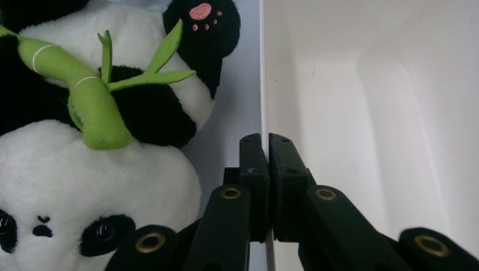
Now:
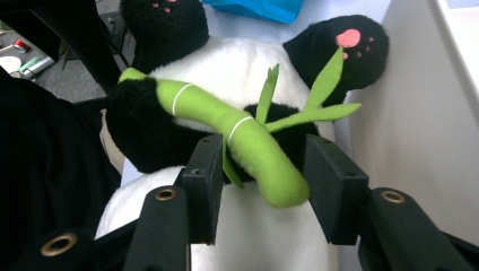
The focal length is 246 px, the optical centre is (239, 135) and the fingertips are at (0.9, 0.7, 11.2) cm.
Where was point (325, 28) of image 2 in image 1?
[182, 2]
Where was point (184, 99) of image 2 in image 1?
[42, 58]
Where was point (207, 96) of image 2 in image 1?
[64, 56]
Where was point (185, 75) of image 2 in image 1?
[57, 36]
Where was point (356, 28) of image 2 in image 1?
[209, 3]
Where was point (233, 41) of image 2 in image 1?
[108, 6]
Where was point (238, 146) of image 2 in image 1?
[74, 100]
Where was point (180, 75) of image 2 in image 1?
[51, 35]
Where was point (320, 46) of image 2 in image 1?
[175, 18]
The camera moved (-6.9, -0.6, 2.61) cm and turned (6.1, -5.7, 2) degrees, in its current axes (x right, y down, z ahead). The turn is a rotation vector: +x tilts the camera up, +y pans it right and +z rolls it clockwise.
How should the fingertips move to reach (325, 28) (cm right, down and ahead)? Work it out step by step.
In image 1: (182, 2)
Lens distortion: small
With the camera's turn undone = (182, 2) rotated by (-6.1, 5.7, -2) degrees = (206, 38)
Parallax in x = 206 - 325 = -119 px
Pixels from centre = 206 - 239 = -33 px
Depth = (focal length · move right - pixels from centre · move ahead) / parallax = (246 · (-6.9) - (-33) · 2.61) / (-119) = (-1697.4 - (-86.13)) / (-119) = -1611.27 / (-119) = 13.5 cm
Right of the camera = (x - centre x) · depth / focal length = (325 - 239) · 13.5 / 246 = 4.7 cm
Down from the camera = (y - centre y) · depth / focal length = (28 - 135) · 13.5 / 246 = -5.9 cm
Offset = (right, down, depth) - fingertips = (4.7, -5.9, 13.5) - (0.9, 0.7, 11.2) = (3.8, -6.6, 2.3) cm
Is that point where the fingertips would close? no
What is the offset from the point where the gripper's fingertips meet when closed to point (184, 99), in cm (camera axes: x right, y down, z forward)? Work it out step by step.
In image 1: (42, 58)
Lens distortion: small
With the camera's turn undone = (42, 58) rotated by (-6.1, 5.7, -2) degrees = (82, 96)
Parallax in x = 82 - 184 = -102 px
Pixels from centre = 82 - 239 = -157 px
Depth = (focal length · move right - pixels from centre · move ahead) / parallax = (246 · (-6.9) - (-157) · 2.61) / (-102) = (-1697.4 - (-409.77)) / (-102) = -1287.63 / (-102) = 12.6 cm
Right of the camera = (x - centre x) · depth / focal length = (184 - 239) · 12.6 / 246 = -2.8 cm
Down from the camera = (y - centre y) · depth / focal length = (99 - 135) · 12.6 / 246 = -1.8 cm
Offset = (right, down, depth) - fingertips = (-2.8, -1.8, 12.6) - (0.9, 0.7, 11.2) = (-3.7, -2.5, 1.4) cm
Is that point where the fingertips would close? no
